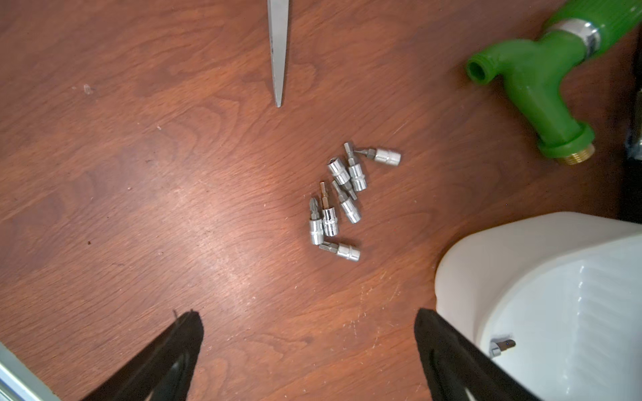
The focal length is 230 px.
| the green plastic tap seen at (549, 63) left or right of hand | right |
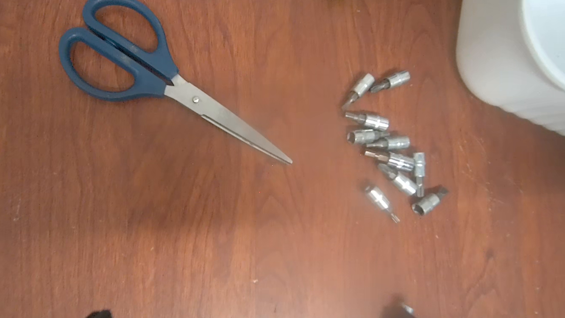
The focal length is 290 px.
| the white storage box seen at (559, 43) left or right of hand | right |
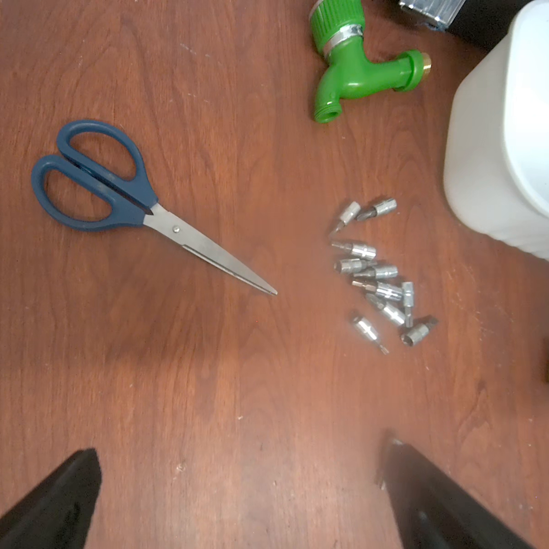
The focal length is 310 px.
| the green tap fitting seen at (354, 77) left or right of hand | right |
